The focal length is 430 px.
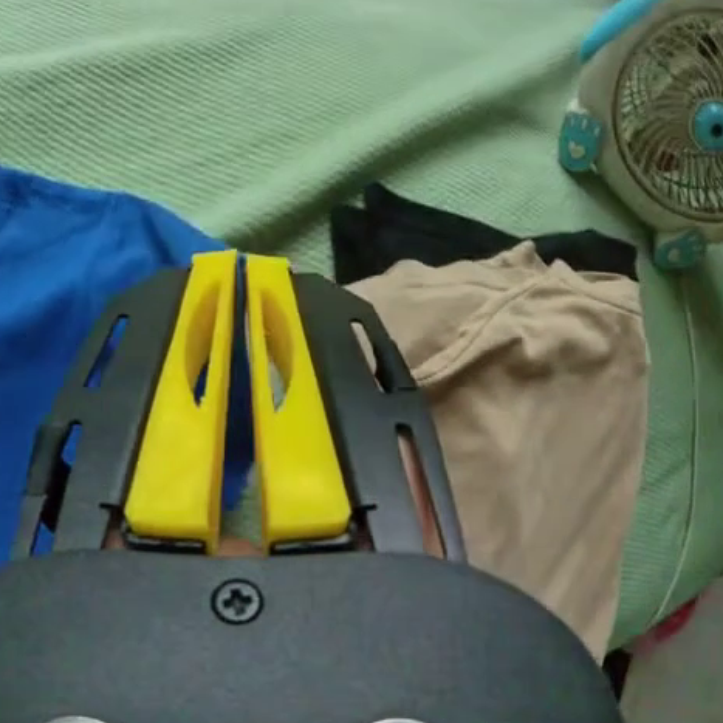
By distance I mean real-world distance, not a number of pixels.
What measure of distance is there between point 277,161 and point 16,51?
0.242m

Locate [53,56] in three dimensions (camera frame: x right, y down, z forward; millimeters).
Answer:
(-227, -228, 214)

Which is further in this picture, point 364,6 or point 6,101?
point 364,6

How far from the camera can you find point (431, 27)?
1.183 ft

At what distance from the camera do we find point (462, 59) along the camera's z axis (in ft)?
1.171

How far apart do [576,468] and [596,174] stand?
30.9cm

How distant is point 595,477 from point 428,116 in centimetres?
29.6

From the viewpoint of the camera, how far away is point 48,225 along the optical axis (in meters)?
0.218

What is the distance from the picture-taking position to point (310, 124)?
0.947ft

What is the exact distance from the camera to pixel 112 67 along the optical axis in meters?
0.233

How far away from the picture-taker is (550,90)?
15.44 inches

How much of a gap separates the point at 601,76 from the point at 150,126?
1.319ft

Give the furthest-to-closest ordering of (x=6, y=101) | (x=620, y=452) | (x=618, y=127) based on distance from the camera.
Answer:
(x=618, y=127)
(x=620, y=452)
(x=6, y=101)

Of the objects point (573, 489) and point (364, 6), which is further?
point (364, 6)

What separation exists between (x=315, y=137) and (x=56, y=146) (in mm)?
193

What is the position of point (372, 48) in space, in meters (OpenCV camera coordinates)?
(0.023, -0.274, 0.323)

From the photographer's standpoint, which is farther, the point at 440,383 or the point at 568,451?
the point at 568,451

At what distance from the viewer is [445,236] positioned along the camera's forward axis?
0.951ft

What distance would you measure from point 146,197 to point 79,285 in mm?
79

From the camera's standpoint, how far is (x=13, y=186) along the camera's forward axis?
20.7cm

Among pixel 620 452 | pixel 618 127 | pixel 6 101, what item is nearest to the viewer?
pixel 6 101

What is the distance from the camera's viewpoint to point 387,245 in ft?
0.901

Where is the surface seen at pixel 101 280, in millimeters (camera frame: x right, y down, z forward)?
(-147, -42, 213)
